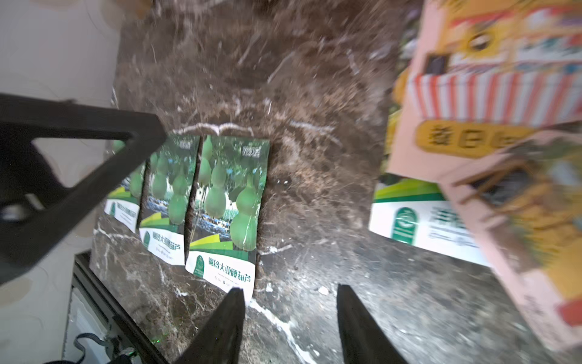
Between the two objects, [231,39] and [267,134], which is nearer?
[267,134]

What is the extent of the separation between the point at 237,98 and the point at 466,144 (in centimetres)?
22.9

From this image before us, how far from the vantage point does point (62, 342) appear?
49.7 centimetres

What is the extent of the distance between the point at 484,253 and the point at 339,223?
10.0 cm

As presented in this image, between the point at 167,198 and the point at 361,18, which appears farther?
the point at 167,198

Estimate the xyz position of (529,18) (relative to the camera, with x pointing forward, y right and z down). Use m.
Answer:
(0.129, 0.152, -0.096)

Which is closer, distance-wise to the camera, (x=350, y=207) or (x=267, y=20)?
(x=350, y=207)

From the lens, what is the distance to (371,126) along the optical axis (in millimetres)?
179

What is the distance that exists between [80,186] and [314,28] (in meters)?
0.222

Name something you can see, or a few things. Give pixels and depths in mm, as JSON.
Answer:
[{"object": "green gourd packet", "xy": [225, 208], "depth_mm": 250}]

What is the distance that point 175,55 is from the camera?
1.035ft

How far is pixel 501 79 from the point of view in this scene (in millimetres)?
133

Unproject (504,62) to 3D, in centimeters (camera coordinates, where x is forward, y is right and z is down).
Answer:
(13.3, 14.1, -7.2)

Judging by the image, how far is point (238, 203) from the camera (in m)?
0.241

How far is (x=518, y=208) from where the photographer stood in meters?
0.127

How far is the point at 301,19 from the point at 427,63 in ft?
0.436

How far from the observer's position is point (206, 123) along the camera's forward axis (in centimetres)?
27.8

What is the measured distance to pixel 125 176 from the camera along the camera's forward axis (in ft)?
0.343
